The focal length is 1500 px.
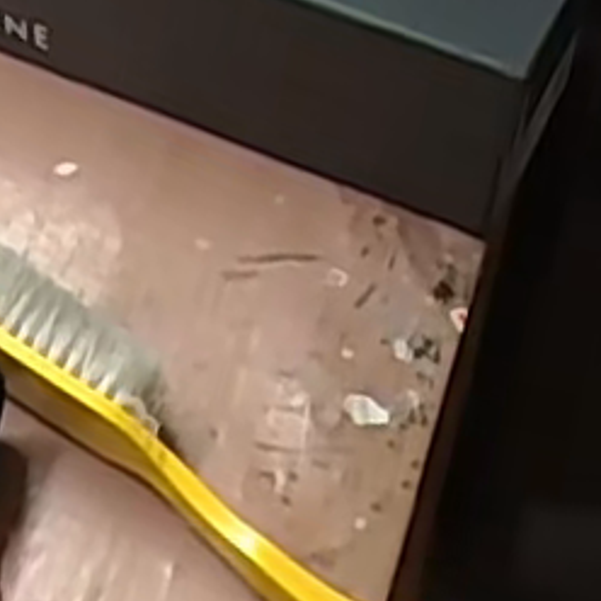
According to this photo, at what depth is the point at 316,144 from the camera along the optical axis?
1.993ft

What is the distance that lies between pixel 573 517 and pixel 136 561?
0.716 m

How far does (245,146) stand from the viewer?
625mm

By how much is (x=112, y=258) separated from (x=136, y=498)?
10.5cm

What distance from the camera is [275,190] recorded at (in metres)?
0.614

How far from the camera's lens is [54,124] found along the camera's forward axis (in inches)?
24.74

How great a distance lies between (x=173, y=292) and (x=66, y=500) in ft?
0.317

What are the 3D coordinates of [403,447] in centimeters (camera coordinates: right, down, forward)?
(3.7, 5.2, 54.9)

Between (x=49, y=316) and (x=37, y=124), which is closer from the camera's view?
(x=49, y=316)

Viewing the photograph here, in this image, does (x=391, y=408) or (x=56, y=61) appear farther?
(x=56, y=61)

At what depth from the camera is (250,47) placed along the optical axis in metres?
0.581

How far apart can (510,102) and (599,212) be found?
2.709 feet

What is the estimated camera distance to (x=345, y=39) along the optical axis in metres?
0.555

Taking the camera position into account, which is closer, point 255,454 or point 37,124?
point 255,454

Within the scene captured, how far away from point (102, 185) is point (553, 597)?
77.5 centimetres

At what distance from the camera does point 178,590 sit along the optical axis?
511mm

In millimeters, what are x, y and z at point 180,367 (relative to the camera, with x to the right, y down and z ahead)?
(-45, 25, 560)

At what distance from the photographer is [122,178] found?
0.608 m

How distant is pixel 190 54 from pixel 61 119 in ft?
0.223

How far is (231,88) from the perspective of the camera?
60.6cm

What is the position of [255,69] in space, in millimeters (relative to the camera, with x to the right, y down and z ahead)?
(-18, -92, 590)
